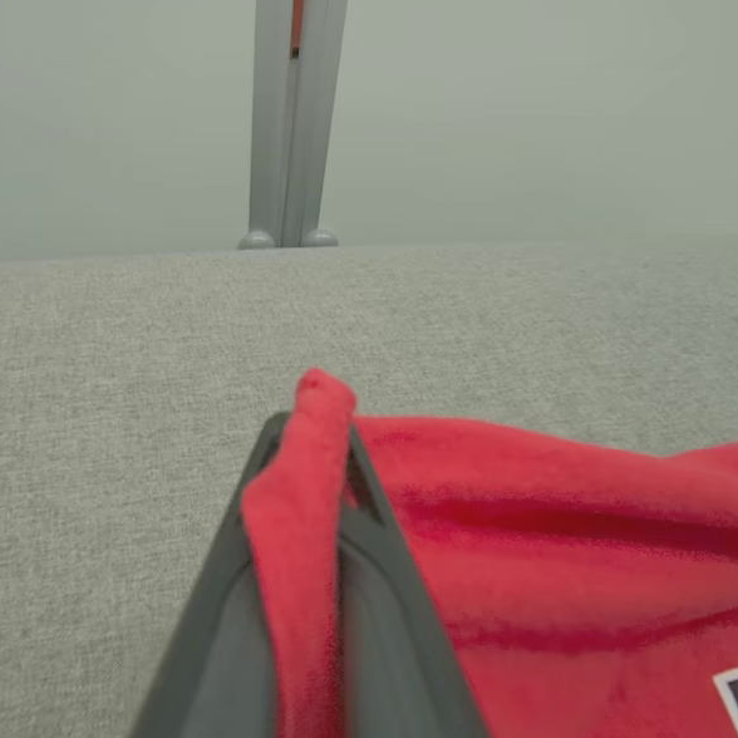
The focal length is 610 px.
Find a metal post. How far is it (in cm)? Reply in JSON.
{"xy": [294, 106], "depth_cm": 57.2}
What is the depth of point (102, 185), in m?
0.57
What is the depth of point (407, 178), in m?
0.64
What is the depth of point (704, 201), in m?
0.75
